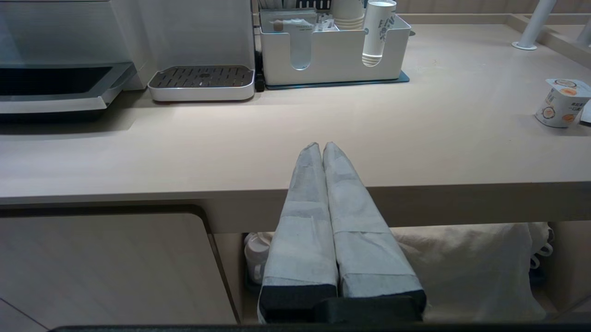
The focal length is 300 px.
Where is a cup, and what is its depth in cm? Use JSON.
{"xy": [376, 40], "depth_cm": 56.4}
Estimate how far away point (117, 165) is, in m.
0.42
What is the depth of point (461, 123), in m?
0.50
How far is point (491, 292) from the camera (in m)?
0.74
